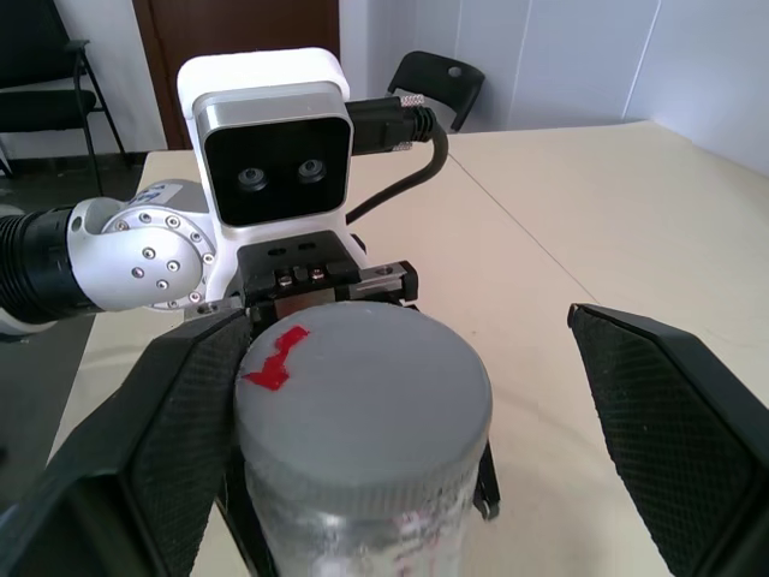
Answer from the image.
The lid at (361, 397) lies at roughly 8 cm from the camera.
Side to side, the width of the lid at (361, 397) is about 4 cm.
